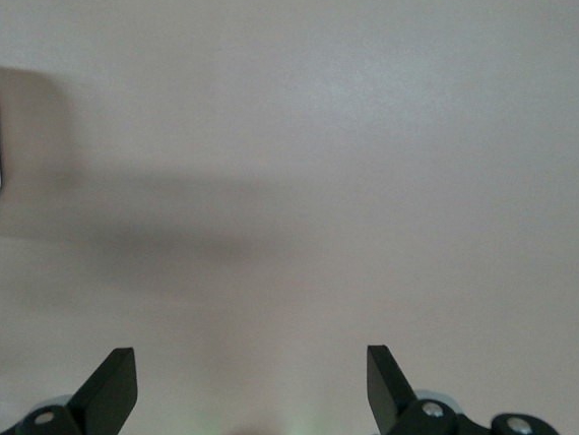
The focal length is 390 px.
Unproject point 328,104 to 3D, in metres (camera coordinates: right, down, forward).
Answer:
(0.055, -0.161, 0.557)

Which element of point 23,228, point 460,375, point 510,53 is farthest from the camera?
point 460,375

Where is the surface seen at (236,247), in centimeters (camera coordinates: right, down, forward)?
(-8.3, 4.6, 61.0)

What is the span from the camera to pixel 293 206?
593 millimetres

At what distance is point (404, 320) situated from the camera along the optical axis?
633mm

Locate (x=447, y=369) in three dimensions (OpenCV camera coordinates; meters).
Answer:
(0.258, 0.248, 0.651)

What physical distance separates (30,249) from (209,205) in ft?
0.995

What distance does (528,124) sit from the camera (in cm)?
55.9

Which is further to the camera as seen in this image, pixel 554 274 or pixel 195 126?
pixel 554 274

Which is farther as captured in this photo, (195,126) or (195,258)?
(195,258)

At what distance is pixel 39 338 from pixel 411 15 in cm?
77.2

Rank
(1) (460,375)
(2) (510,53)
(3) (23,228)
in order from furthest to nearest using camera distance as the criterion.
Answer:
(1) (460,375)
(3) (23,228)
(2) (510,53)

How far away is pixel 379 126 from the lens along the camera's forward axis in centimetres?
56.4

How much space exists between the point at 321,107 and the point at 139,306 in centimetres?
42.6

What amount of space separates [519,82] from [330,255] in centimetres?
36.0

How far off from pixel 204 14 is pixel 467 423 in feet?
1.850

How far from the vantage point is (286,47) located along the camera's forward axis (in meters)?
0.540

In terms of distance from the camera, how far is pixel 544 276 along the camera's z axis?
0.611 meters

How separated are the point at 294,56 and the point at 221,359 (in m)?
0.489

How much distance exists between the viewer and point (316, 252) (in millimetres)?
609

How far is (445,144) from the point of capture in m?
0.568

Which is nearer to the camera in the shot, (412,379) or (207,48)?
(207,48)

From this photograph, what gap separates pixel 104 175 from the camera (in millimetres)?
587
